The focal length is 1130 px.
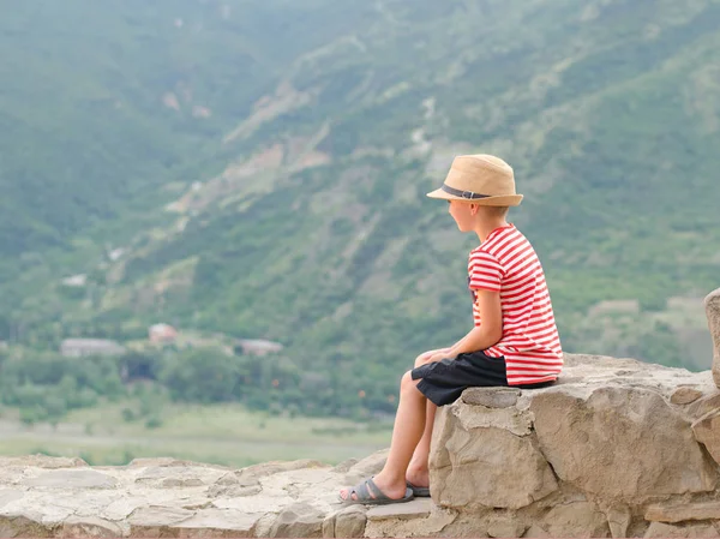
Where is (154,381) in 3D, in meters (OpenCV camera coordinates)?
(-6.14, 3.33, 33.62)

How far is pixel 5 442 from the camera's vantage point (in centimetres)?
2825

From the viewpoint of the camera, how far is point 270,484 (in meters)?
5.02

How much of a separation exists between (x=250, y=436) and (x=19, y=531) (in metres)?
23.2

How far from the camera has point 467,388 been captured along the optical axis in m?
4.13

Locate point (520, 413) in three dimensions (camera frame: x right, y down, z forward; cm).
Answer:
(58, 52, 407)

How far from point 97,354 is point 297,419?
346 inches

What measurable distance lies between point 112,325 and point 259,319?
5044 mm

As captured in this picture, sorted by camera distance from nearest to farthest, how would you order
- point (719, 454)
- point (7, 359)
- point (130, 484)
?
point (719, 454), point (130, 484), point (7, 359)

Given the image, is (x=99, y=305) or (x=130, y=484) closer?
(x=130, y=484)

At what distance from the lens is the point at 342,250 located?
40.1m

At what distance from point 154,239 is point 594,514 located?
139 ft

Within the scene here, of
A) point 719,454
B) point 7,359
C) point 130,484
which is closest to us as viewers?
point 719,454

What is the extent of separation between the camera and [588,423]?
13.1ft

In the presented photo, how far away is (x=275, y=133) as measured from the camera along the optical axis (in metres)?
52.3

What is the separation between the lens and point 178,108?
2266 inches

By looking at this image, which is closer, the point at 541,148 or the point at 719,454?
the point at 719,454

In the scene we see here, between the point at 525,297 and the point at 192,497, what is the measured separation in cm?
172

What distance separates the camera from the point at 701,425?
12.9 feet

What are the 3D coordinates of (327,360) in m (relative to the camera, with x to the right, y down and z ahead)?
(-1.04, 2.86, 35.41)

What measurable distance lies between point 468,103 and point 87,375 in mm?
21642

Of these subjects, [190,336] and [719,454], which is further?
[190,336]

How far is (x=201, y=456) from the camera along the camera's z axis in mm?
24203
